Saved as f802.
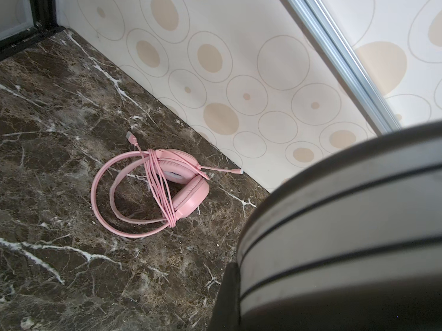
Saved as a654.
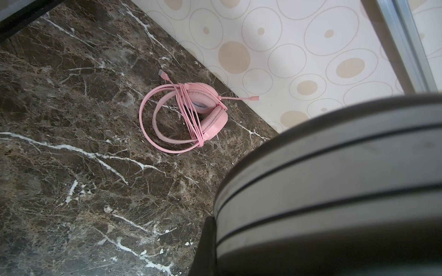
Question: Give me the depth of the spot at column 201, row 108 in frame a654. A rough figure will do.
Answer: About 43 centimeters.

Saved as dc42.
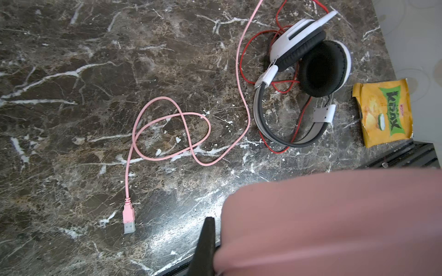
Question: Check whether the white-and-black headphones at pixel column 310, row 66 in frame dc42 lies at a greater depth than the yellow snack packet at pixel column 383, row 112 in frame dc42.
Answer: No.

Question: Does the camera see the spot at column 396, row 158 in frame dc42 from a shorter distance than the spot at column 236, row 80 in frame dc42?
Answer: No.

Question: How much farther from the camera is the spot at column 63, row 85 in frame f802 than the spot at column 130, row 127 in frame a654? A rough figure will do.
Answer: 9 centimeters.

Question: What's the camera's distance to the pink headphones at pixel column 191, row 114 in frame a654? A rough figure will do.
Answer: About 41 centimeters.

